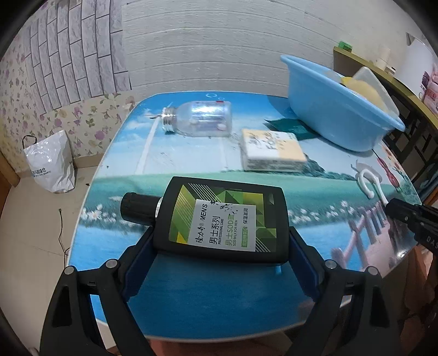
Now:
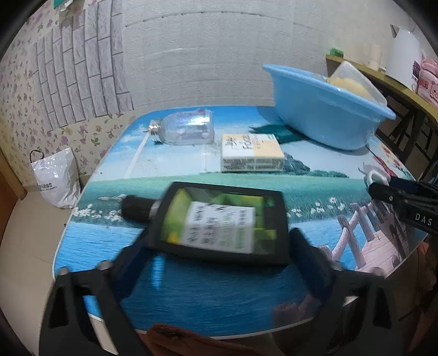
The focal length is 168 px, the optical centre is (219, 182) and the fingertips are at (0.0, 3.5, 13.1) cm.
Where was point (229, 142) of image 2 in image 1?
[253, 140]
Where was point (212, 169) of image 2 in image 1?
[234, 166]
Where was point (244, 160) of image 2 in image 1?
[269, 160]
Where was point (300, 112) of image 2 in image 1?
[314, 109]
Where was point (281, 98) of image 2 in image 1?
[297, 93]
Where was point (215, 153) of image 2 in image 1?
[233, 148]
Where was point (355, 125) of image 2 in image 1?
[365, 130]
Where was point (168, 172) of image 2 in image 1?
[186, 169]
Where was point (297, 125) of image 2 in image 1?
[310, 122]
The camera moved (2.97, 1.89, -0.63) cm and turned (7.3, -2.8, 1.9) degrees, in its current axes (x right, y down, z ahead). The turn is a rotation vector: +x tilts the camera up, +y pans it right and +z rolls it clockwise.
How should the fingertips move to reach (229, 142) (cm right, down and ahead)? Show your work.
In image 1: (253, 140)
Lens distortion: small
Corrected for the turn = (253, 140) rotated by (-7.3, 2.8, -1.9) degrees = (260, 161)
Shift in x = 260 - 229 = 31 px
Pixels from centre = 260 - 219 = 41 px
Depth = (focal length · move right - pixels from centre · move ahead) / shift = (168 · 2.97 - 41 · (-0.63)) / 31 = (498.96 - (-25.83)) / 31 = 524.79 / 31 = 16.9 cm
Right of the camera ≈ 1.0 cm
Down from the camera ≈ -4.2 cm
From the fingertips = (right, down, depth) - fingertips = (1.0, -4.2, 16.9) - (0.0, 3.5, 13.1) = (1.0, -7.7, 3.8) cm
If I closed now, would that point be between the fingertips? no
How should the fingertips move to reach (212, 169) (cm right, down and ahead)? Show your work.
In image 1: (234, 166)
Lens distortion: small
Corrected for the turn = (234, 166) rotated by (-7.3, 2.8, -1.9) degrees = (242, 187)
Shift in x = 242 - 212 = 30 px
Pixels from centre = 242 - 219 = 23 px
Depth = (focal length · move right - pixels from centre · move ahead) / shift = (168 · 2.97 - 23 · (-0.63)) / 30 = (498.96 - (-14.49)) / 30 = 513.45 / 30 = 17.1 cm
Right of the camera = (x - centre x) · depth / focal length = (212 - 219) · 17.1 / 168 = -0.7 cm
Down from the camera = (y - centre y) · depth / focal length = (169 - 182) · 17.1 / 168 = -1.3 cm
From the fingertips = (right, down, depth) - fingertips = (-0.7, -1.3, 17.1) - (0.0, 3.5, 13.1) = (-0.7, -4.8, 4.0) cm
If I closed now, would that point be between the fingertips? no
